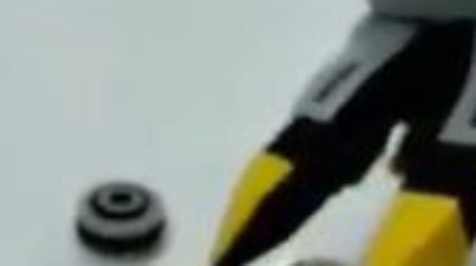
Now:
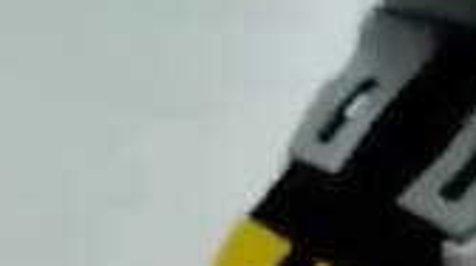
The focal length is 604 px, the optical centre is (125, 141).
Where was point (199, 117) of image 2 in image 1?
[198, 94]
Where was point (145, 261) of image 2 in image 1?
[152, 157]
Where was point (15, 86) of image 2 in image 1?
[86, 70]
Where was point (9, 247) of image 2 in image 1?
[78, 147]
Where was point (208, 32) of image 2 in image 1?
[217, 47]
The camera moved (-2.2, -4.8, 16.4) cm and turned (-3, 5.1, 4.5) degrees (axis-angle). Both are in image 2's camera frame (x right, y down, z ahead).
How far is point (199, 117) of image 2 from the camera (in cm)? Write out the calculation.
In image 1: (198, 94)
Lens distortion: small
Without the rotation = (198, 94) rotated by (3, -5.1, -4.5) degrees = (139, 59)
Shift in x = 139 − 199 = -60 px
Pixels from centre = 139 − 125 = 14 px
Depth = (focal length × move right − pixels from centre × move ahead) / shift = (604 × (-2.2) − 14 × 16.4) / (-60) = (-1328.8 − 229.6) / (-60) = -1558.4 / (-60) = 26.0 cm
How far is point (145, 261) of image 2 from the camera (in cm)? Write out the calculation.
In image 1: (152, 157)
Lens distortion: small
Without the rotation = (152, 157) rotated by (3, -5.1, -4.5) degrees = (98, 125)
Shift in y = 125 − 261 = -136 px
Pixels from centre = 125 − 141 = -16 px
Depth = (focal length × move down − pixels from centre × move ahead) / shift = (604 × (-4.8) − (-16) × 16.4) / (-136) = (-2899.2 − (-262.4)) / (-136) = -2636.8 / (-136) = 19.4 cm
